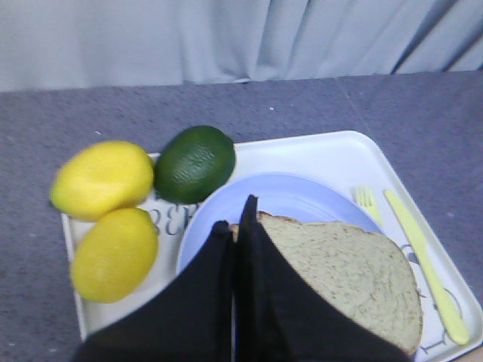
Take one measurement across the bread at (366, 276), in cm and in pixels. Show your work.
Real size ~ 14.7 cm
Endpoints: (276, 216), (422, 313)
Size in pixels = sqrt((422 - 276)**2 + (313 - 216)**2) = 175 px
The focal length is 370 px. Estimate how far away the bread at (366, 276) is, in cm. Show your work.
Distance from the camera = focal length * real size / size in pixels = 370 * 14.7 / 175 = 31.1 cm
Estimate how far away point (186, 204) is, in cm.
36.1
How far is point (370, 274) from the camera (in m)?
0.322
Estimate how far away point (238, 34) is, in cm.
41.3
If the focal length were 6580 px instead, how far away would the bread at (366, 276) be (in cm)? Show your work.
Distance from the camera = focal length * real size / size in pixels = 6580 * 14.7 / 175 = 552.7 cm
